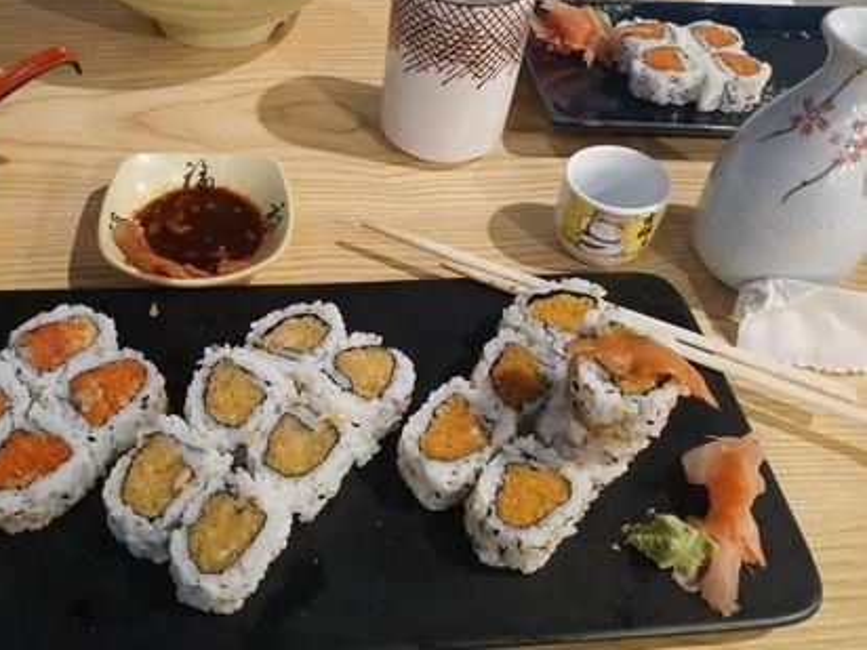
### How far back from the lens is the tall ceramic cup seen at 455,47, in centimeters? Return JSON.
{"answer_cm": 55.8}

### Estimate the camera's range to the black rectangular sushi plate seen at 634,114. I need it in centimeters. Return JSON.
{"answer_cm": 61.5}

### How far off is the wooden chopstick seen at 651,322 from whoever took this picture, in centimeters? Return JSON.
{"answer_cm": 51.3}

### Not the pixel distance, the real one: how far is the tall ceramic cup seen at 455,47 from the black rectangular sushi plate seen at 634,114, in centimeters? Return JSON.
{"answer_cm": 11.4}

